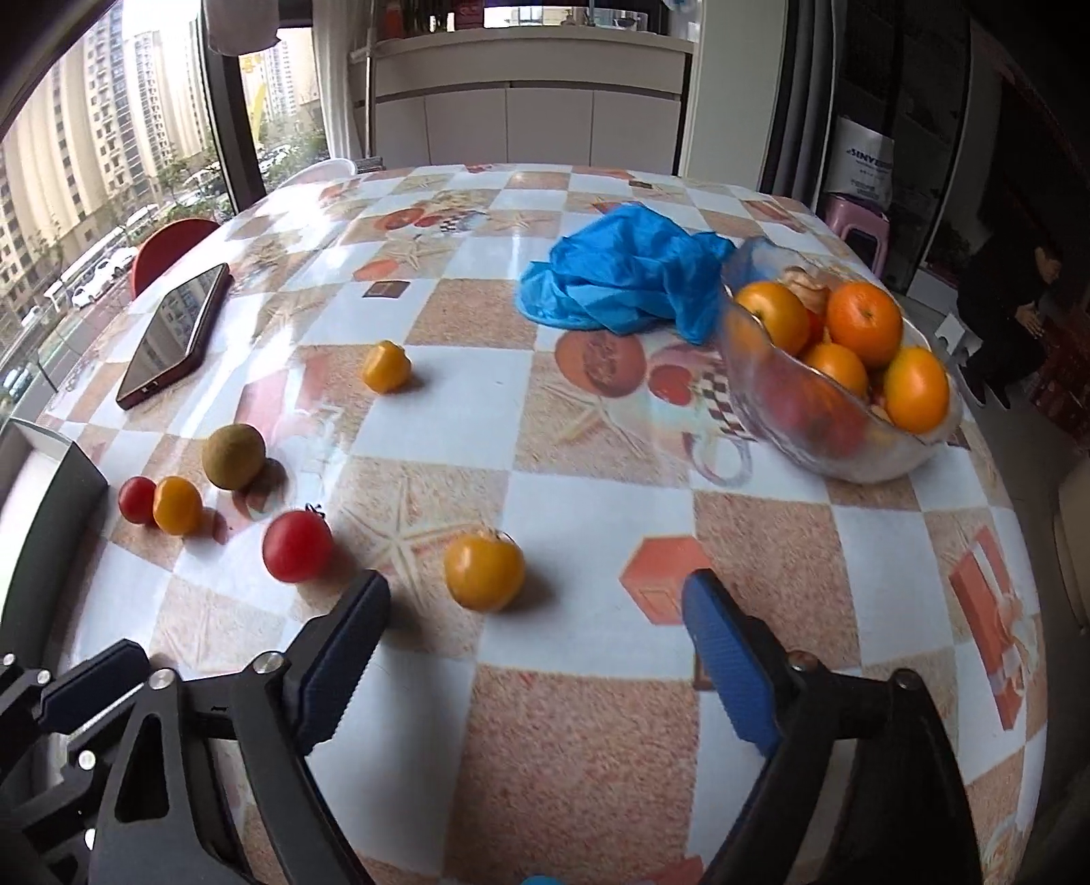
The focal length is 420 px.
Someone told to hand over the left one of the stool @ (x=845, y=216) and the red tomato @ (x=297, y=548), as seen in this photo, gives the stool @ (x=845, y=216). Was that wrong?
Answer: yes
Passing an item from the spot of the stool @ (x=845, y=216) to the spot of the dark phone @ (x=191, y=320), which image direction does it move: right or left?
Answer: left
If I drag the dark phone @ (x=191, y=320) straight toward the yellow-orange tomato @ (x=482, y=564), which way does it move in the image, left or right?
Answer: right
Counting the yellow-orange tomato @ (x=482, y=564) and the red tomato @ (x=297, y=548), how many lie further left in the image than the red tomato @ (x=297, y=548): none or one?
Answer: none
